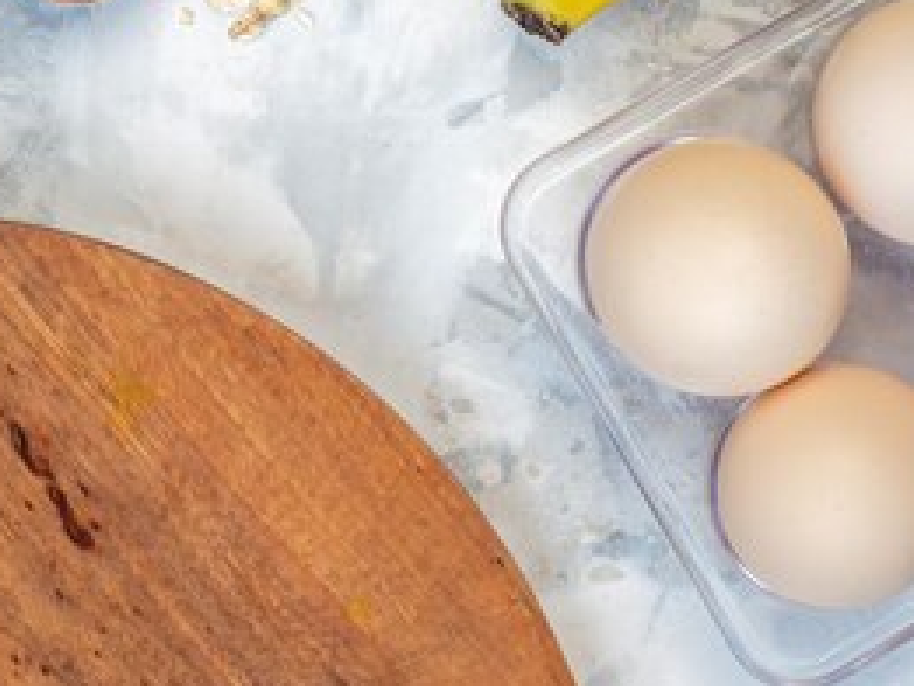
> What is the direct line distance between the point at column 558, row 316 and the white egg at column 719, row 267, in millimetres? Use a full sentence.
Between the point at column 558, row 316 and the white egg at column 719, row 267, the distance is 51 mm.
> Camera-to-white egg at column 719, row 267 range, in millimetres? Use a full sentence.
The estimated depth of the white egg at column 719, row 267 from the camera is 679 mm.
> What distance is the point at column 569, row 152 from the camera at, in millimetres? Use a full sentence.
The range from the camera to the point at column 569, row 152 is 721 mm.
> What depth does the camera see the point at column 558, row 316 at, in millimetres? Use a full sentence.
The range from the camera to the point at column 558, row 316 is 724 mm.
